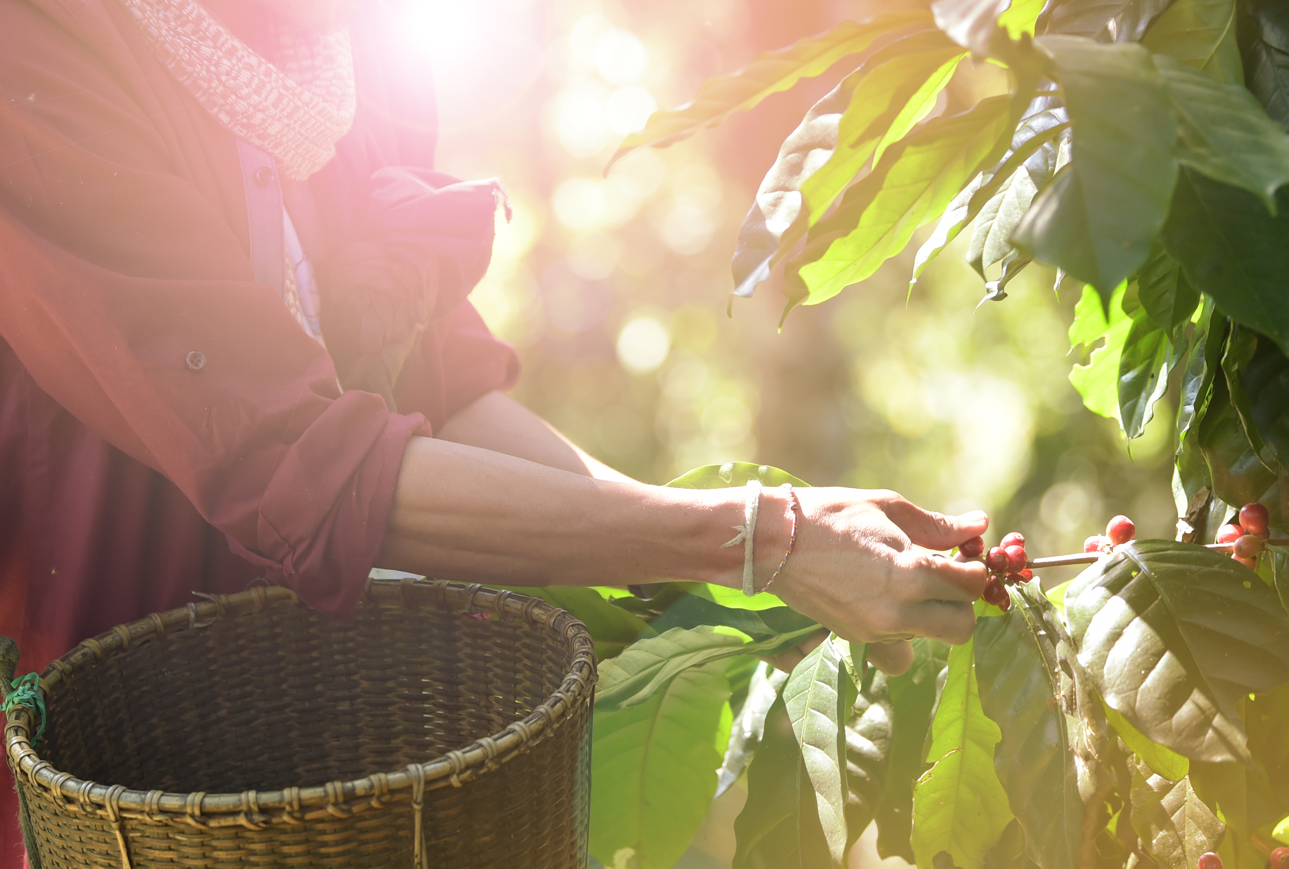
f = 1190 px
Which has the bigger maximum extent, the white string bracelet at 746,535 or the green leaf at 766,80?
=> Between the white string bracelet at 746,535 and the green leaf at 766,80, the one that would be longer end to end is the green leaf.
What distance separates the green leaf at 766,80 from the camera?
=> The depth of the green leaf at 766,80 is 530 millimeters.
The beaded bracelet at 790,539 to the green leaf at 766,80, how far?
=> The beaded bracelet at 790,539 and the green leaf at 766,80 sit about 252 millimeters from each other.
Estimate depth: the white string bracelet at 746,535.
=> The white string bracelet at 746,535 is at a depth of 659 millimeters.
